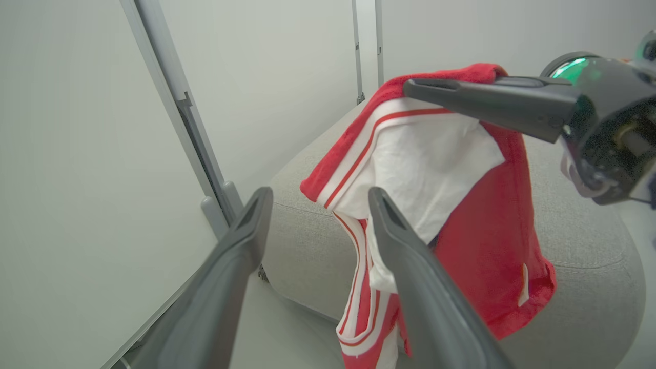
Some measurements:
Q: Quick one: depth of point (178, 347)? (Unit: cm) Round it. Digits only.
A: 5
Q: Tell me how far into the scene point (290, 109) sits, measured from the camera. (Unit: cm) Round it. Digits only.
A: 96
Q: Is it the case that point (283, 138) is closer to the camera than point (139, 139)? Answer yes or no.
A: no
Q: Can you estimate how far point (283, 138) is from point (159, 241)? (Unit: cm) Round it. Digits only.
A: 53
